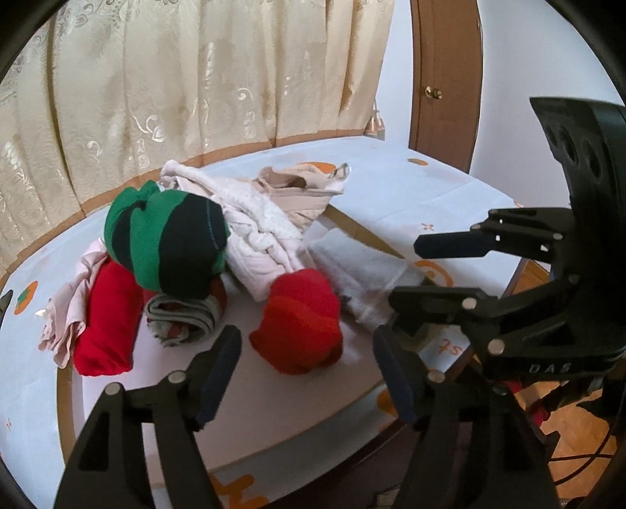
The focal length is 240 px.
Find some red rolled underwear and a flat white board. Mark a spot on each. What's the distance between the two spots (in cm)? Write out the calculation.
Red rolled underwear: at (301, 321), depth ~ 12.4 cm
Flat white board: at (274, 411), depth ~ 12.8 cm
Offset in the image plane ~ 6.3 cm
Depth offset = 12.8 - 12.4 = 0.4 cm
Distance = sqrt(offset in the image plane**2 + depth offset**2) = sqrt(6.3**2 + 0.4**2) = 6.3 cm
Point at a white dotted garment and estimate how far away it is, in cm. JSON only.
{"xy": [258, 227], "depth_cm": 17.0}
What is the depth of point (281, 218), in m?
0.184
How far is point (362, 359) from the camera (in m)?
0.153
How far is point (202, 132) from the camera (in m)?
0.440
